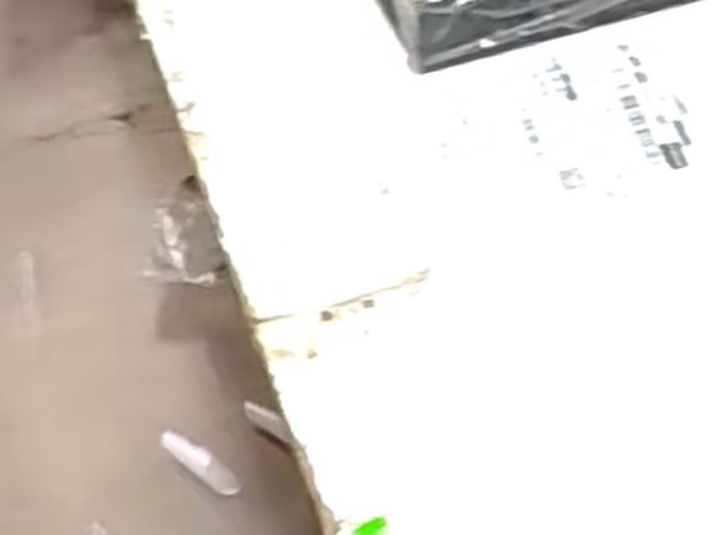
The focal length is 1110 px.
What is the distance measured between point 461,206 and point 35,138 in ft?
4.18

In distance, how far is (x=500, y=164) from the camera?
22.74 inches

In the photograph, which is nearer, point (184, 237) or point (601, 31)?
point (601, 31)

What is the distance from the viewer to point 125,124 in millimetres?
1701

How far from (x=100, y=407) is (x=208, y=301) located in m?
0.21

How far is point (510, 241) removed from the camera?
554 mm

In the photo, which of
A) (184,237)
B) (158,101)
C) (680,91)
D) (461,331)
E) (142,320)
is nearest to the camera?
(461,331)

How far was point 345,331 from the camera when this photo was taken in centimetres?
53.3

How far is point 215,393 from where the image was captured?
1.46m

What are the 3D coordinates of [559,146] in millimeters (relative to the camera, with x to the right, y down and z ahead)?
(106, -63, 576)

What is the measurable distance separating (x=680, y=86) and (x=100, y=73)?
1.35 m

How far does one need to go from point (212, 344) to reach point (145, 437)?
0.15m

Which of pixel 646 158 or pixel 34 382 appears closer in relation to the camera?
pixel 646 158

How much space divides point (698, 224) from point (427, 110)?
0.15 metres

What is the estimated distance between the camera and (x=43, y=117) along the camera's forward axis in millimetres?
1725

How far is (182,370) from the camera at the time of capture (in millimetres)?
1483

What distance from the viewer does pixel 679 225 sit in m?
0.55

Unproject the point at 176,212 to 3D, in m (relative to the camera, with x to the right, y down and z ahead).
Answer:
(-0.203, -0.062, 1.270)

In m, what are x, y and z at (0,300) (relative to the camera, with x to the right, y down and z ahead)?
(-0.503, 0.046, 1.603)

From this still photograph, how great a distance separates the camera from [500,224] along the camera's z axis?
55.9 cm

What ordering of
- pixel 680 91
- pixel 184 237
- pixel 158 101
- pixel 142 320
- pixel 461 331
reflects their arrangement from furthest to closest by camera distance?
pixel 158 101 → pixel 142 320 → pixel 184 237 → pixel 680 91 → pixel 461 331

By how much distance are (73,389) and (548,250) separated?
3.632ft
